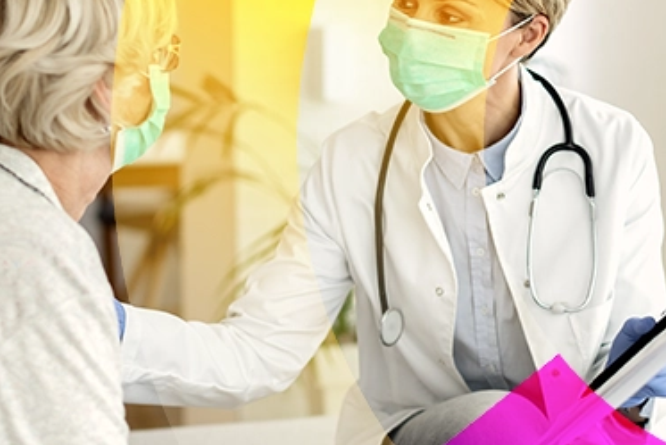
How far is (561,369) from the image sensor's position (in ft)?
3.71

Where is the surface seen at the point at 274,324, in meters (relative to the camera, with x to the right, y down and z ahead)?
(-0.06, 0.11, 1.30)

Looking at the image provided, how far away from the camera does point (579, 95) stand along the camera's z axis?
109 cm

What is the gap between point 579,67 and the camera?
1077mm

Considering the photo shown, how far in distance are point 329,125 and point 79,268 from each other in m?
0.36

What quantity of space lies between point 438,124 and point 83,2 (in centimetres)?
37

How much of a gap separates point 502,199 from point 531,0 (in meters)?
0.18

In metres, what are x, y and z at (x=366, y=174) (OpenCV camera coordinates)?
(0.03, -0.05, 1.22)

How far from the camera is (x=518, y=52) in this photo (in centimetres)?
110

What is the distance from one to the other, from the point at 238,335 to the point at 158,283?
102 millimetres

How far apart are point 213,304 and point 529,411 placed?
13.9 inches

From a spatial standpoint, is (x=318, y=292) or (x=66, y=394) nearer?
(x=66, y=394)

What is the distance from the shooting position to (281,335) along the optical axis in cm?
130

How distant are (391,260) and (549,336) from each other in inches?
7.3

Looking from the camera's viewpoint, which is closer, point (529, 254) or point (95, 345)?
point (95, 345)

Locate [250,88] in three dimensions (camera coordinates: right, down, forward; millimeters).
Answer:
(-81, -132, 1230)

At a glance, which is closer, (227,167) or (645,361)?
(645,361)

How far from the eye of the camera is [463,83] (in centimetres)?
112

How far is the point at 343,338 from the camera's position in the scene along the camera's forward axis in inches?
53.1

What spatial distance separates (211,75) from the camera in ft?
4.03

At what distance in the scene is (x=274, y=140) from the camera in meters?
1.24
